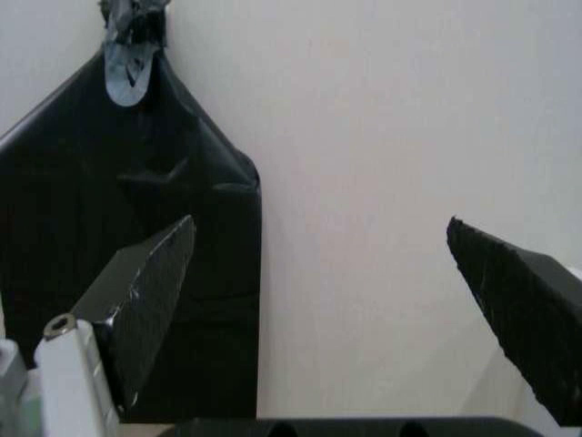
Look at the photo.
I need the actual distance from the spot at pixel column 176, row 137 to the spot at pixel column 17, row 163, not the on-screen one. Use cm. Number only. 17.4
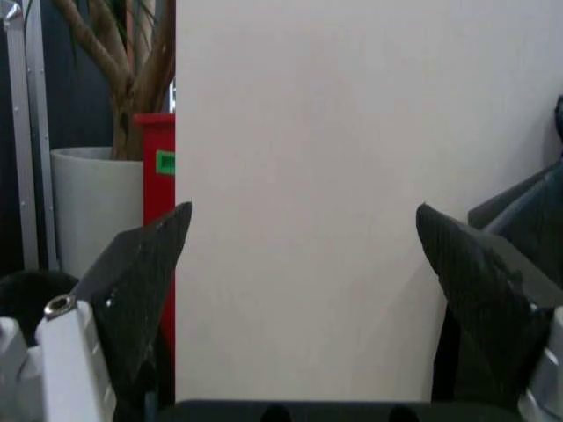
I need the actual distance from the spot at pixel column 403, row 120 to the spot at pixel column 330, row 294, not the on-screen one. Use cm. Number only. 23.3
